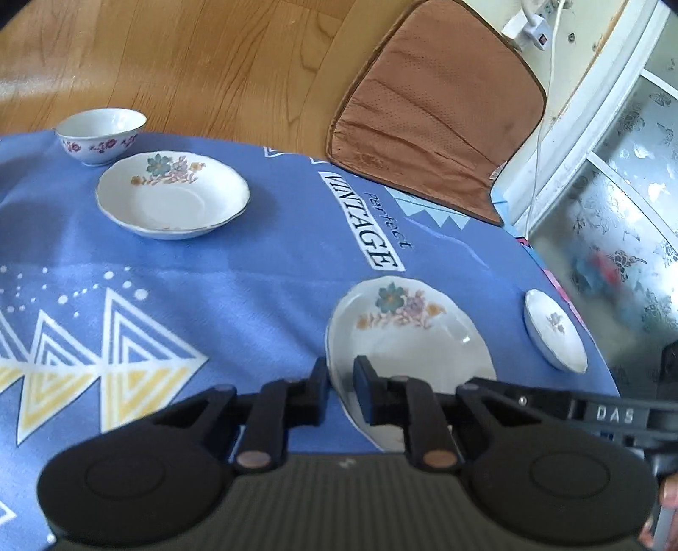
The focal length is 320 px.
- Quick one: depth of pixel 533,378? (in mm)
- Around 243 millimeters.
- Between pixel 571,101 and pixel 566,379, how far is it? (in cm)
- Around 59.1 centimeters.
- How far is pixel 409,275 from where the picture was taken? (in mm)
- Around 264 millimeters.
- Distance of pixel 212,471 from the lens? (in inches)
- Around 2.0 inches.
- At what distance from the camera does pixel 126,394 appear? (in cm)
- Around 10.8 centimeters.
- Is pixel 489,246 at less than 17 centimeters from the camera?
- No.
